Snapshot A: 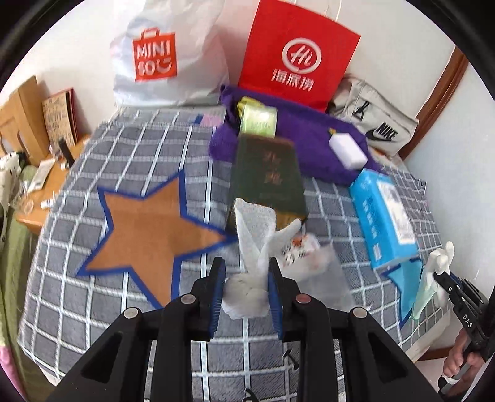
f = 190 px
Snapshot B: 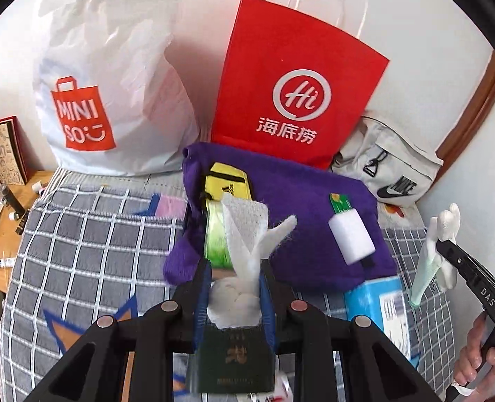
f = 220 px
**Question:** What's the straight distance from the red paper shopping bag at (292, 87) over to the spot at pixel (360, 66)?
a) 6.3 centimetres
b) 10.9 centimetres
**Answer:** b

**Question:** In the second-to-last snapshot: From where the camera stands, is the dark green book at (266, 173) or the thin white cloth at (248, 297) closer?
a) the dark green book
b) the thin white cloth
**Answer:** b

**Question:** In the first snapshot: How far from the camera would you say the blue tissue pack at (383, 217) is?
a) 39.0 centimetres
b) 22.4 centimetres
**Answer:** b

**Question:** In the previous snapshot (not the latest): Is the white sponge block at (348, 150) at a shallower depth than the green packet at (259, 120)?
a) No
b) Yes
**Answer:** a

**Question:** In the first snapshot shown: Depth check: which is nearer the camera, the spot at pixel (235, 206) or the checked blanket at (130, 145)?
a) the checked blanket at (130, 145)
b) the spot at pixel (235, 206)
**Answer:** b

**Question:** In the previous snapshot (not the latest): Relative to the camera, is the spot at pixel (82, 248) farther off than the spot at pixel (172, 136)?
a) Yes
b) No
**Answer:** b

